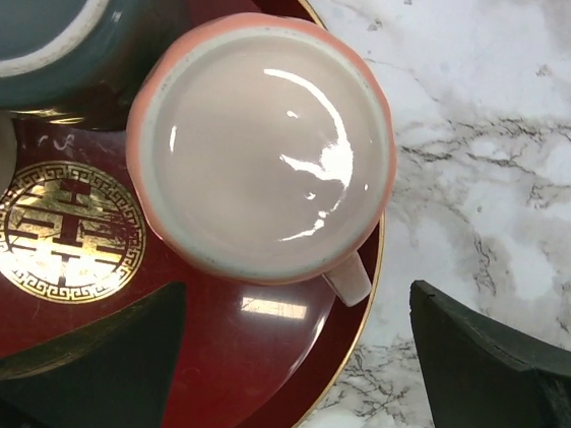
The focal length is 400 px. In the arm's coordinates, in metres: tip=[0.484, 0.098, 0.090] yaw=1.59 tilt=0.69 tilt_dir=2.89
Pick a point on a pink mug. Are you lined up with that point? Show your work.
Pink mug: pixel (261, 145)
Going straight down, the gripper lands at: (274, 249)
Offset right in the image ≈ -0.013 m
Offset up in the image ≈ 0.052 m
Image right, in the arm's axes = (cos(yaw), sin(yaw)) = (cos(1.59), sin(1.59)) = (-0.019, 1.000)
Image up, in the arm's axes = (-sin(yaw), cos(yaw)) = (-1.000, -0.019)
Move = offset right * image right + offset up * image up = -0.013 * (-0.019, 1.000) + 0.052 * (-1.000, -0.019) = (-0.052, -0.014) m
Goal = tip + move = (0.484, 0.098) + (-0.052, -0.014) = (0.432, 0.084) m
Distance to move = sqrt((-0.052)^2 + (-0.014)^2) = 0.054 m
Lined up (within 0.02 m)? 0.054 >= 0.02, so no
